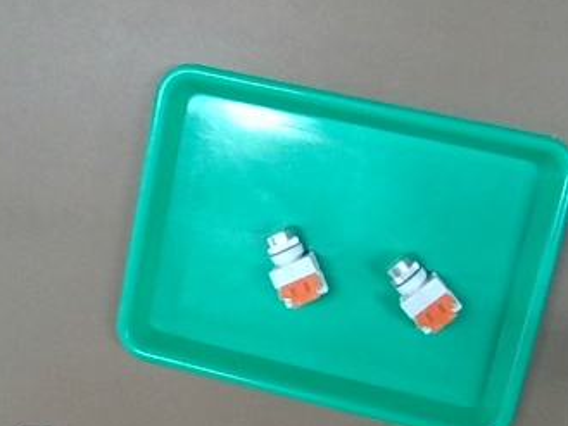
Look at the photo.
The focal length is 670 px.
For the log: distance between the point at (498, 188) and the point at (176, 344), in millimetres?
about 302 mm
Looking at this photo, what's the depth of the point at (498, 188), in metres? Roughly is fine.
about 0.54 m
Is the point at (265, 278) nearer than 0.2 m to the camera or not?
nope
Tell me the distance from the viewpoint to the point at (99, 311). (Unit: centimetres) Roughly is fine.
about 60 cm
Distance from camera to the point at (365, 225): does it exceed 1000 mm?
nope
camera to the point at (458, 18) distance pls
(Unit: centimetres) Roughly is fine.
about 53 cm
